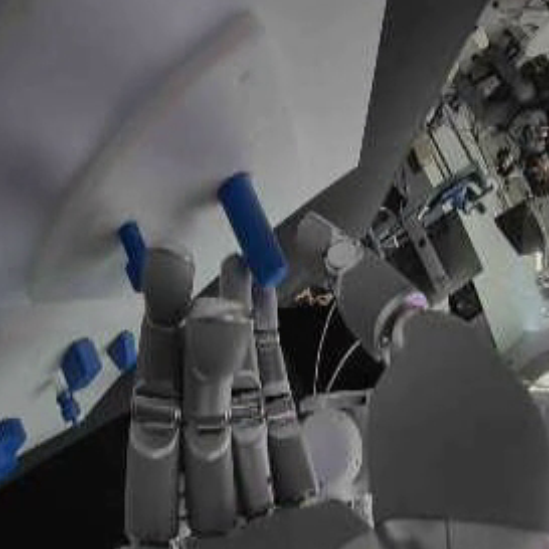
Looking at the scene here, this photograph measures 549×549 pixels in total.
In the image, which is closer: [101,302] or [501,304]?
[101,302]

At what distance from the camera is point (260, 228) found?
0.388ft

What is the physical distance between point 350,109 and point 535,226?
311.0cm

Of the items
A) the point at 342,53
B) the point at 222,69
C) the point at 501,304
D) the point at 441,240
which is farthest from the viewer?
the point at 501,304

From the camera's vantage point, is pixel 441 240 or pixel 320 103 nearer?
pixel 320 103

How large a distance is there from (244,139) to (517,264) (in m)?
3.683

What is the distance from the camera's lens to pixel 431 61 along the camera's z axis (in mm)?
131

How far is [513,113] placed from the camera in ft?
4.639

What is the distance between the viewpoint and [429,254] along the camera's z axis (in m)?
1.073

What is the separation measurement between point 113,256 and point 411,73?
17.5 centimetres

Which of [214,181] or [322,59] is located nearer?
[322,59]

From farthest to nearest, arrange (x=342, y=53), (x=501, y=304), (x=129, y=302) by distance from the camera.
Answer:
1. (x=501, y=304)
2. (x=129, y=302)
3. (x=342, y=53)

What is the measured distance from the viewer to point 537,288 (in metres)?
2.303

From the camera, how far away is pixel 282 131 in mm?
126

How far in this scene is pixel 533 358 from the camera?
82.96 inches

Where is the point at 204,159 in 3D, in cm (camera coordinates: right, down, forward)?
(-2.9, -3.7, 10.7)

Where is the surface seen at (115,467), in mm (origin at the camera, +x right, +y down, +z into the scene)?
(-505, 429, 661)

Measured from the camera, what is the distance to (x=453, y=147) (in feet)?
8.176

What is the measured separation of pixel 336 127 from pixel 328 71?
48mm

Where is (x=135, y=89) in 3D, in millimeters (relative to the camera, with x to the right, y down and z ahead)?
(-38, -41, 66)

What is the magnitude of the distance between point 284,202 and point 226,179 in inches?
3.05

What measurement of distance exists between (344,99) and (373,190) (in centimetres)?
20.9

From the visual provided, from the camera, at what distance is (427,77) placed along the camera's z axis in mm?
146
